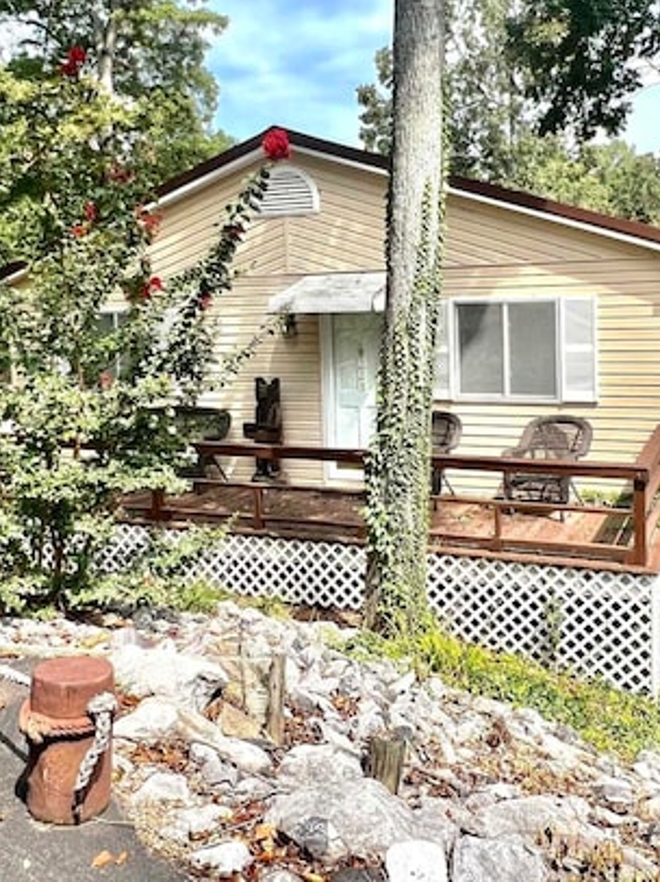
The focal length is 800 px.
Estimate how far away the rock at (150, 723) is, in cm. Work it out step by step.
Edge pixels: (114, 722), (178, 722)
Actual span ≈ 25.6 cm
Span in pixels = 178 - 114 = 64 px
Depth = focal length * actual span / span in pixels = 800 * 25.6 / 64 = 320.0 cm
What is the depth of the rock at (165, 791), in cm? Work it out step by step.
Edge pixels: (131, 796), (191, 794)
Actual span ≈ 21.4 cm
Span in pixels = sqrt((191 - 131)^2 + (796 - 794)^2) = 60 px
Depth = focal length * actual span / span in pixels = 800 * 21.4 / 60 = 285.3 cm
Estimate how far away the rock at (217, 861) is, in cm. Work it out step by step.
Edge pixels: (191, 869), (250, 851)
Actual span ≈ 18.9 cm
Span in pixels = sqrt((250 - 191)^2 + (869 - 851)^2) = 62 px
Depth = focal length * actual span / span in pixels = 800 * 18.9 / 62 = 243.9 cm
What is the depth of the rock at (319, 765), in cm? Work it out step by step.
Edge pixels: (277, 771), (360, 764)
Actual span ≈ 31.6 cm
Span in pixels = sqrt((360 - 277)^2 + (771 - 764)^2) = 83 px
Depth = focal length * actual span / span in pixels = 800 * 31.6 / 83 = 304.6 cm
